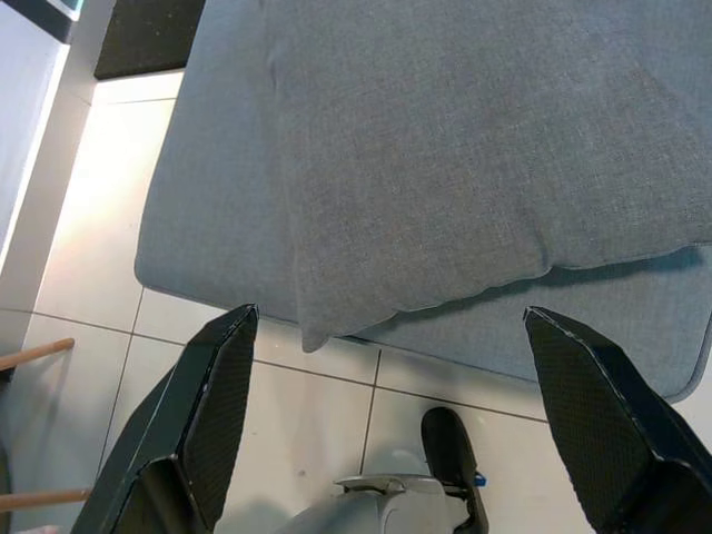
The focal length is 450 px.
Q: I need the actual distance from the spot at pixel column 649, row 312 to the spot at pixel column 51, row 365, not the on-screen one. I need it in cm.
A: The distance is about 124.7 centimeters.
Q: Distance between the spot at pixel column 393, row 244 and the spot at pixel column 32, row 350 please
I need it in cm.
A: Looks like 112.4 centimeters.
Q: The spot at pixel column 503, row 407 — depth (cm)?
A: Close to 66.3 centimeters.
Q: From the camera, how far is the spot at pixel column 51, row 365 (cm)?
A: Looks like 108.7 centimeters.
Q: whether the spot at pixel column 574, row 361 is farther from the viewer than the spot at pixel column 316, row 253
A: No
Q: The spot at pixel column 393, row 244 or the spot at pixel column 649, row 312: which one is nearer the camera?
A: It looks like the spot at pixel column 393, row 244 is nearer.
